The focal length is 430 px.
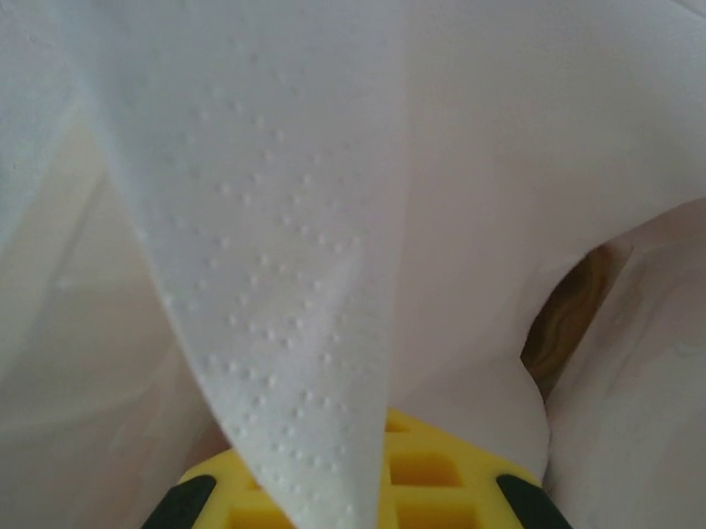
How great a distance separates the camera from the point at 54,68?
14.62 inches

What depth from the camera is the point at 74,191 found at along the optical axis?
35.3 centimetres

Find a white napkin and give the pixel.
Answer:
(331, 222)

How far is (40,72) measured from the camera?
1.225ft

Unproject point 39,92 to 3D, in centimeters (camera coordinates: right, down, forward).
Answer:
(-26.7, -15.1, 37.2)

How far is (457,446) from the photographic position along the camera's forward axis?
0.07 meters

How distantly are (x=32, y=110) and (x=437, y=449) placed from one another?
446 millimetres

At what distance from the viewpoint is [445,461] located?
2.71 inches

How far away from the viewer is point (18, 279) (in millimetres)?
348

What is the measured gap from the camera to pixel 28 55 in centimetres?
37.8

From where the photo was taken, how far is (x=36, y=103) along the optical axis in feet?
1.22

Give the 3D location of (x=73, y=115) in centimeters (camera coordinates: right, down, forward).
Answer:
(-23.2, -12.8, 36.3)
